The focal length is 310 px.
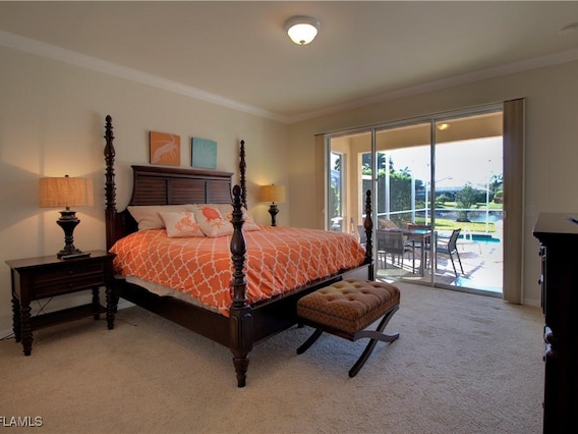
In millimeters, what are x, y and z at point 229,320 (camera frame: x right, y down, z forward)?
(-402, 701, 2107)

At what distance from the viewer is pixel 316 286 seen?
2771mm

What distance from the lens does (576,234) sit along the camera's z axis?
3.34 ft

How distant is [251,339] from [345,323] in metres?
0.66

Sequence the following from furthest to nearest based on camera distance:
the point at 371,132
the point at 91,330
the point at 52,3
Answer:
the point at 371,132, the point at 91,330, the point at 52,3

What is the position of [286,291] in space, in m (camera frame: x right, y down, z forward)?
(-0.02, 0.59, 2.45)

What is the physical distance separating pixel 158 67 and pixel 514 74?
13.5 feet

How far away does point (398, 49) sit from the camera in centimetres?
310

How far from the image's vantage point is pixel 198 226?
3521 millimetres

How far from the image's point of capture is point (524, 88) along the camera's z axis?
346cm

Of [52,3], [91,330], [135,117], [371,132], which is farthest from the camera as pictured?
[371,132]

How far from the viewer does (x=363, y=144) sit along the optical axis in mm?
5008

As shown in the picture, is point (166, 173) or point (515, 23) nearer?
point (515, 23)

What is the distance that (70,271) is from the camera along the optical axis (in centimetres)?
281

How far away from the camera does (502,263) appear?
376cm

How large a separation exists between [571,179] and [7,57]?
5.70 meters

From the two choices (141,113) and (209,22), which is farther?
(141,113)

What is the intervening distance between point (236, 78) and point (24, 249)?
2.88 metres

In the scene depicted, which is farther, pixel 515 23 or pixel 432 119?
pixel 432 119

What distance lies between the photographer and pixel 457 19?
2.59 meters

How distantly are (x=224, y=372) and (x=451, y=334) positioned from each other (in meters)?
2.00

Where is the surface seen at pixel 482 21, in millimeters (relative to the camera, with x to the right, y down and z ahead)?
(1676, -1683, 2616)

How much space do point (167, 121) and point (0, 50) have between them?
1588mm
